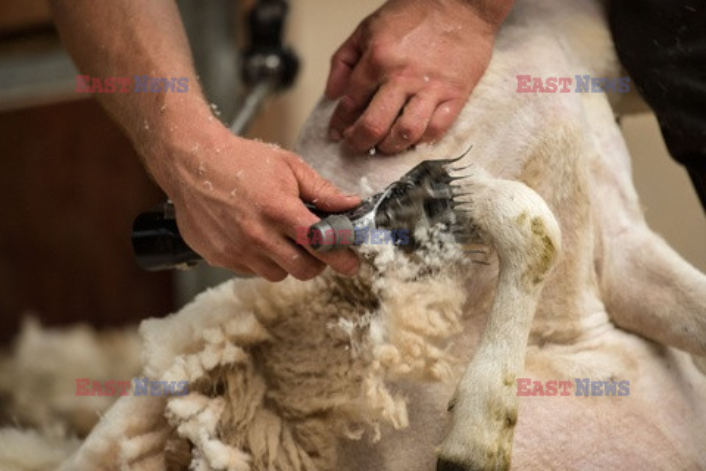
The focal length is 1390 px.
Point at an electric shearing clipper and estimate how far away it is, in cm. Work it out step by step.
Location: (333, 227)
Endpoints: (133, 248), (453, 200)
Size in the image = √((453 - 133)² + (248 - 200)²) = 324 px
True size ≈ 22.5 cm
Distance from the camera = focal length · true size / size in the image = 1390 · 22.5 / 324 = 96.5 cm
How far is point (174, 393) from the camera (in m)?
1.043
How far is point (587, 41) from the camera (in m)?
1.153
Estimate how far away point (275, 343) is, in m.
1.076
